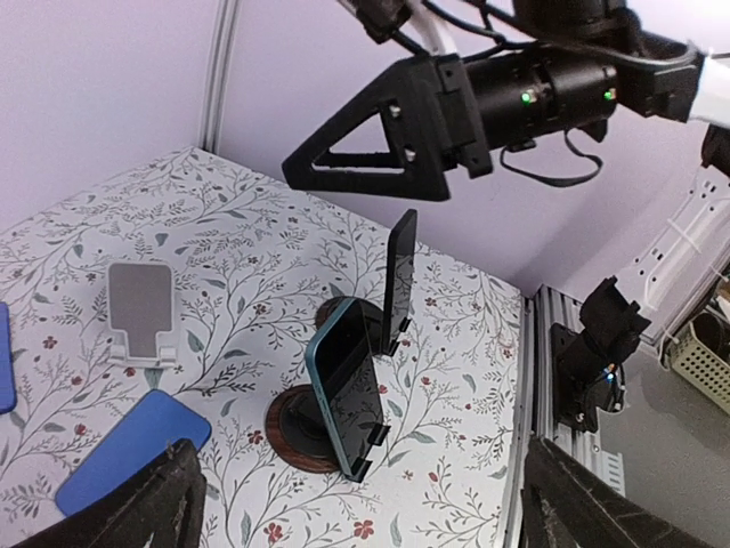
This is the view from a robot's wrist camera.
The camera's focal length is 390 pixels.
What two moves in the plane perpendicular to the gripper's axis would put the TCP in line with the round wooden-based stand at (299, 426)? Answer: Move 5.6 cm left and 17.8 cm down.
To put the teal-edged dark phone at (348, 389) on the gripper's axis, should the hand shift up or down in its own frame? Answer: It's down.
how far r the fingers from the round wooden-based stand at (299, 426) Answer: My estimate: 25.2 cm.
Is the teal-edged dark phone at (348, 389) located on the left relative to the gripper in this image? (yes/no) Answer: yes
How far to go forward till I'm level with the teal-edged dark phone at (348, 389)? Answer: Something like 15.0 cm.
